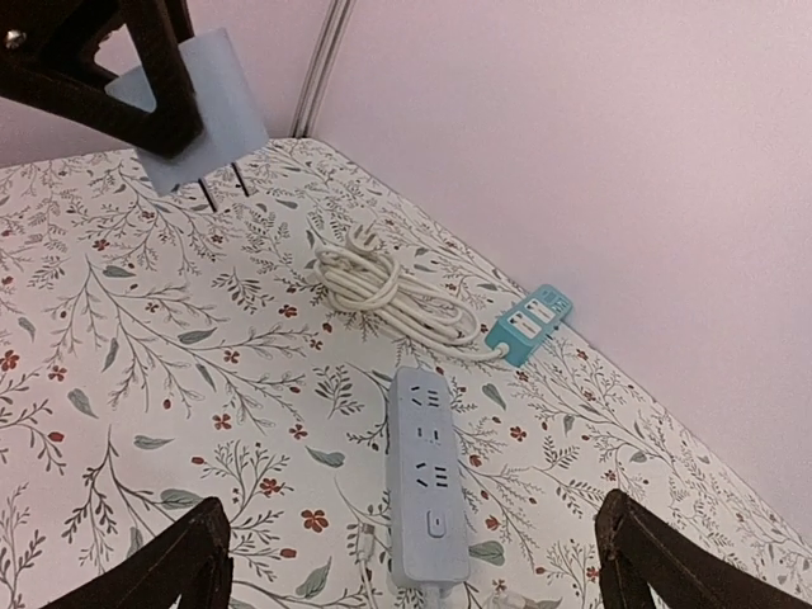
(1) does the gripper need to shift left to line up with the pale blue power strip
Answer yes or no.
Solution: no
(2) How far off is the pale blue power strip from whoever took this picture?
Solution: Roughly 44.9 cm from the viewpoint.
